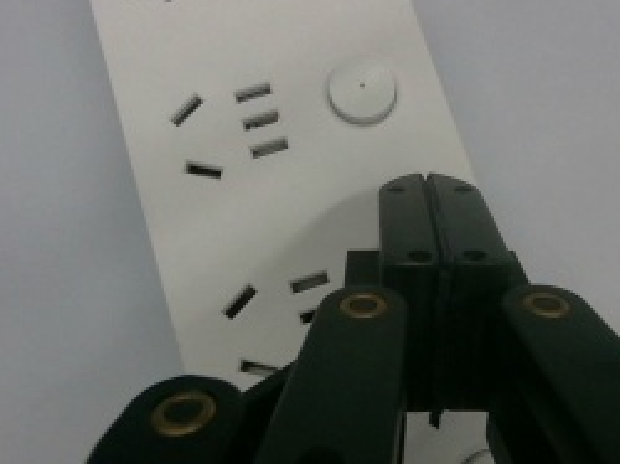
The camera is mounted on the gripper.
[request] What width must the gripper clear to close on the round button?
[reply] 0.6 in.
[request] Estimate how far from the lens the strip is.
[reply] 4.6 in.
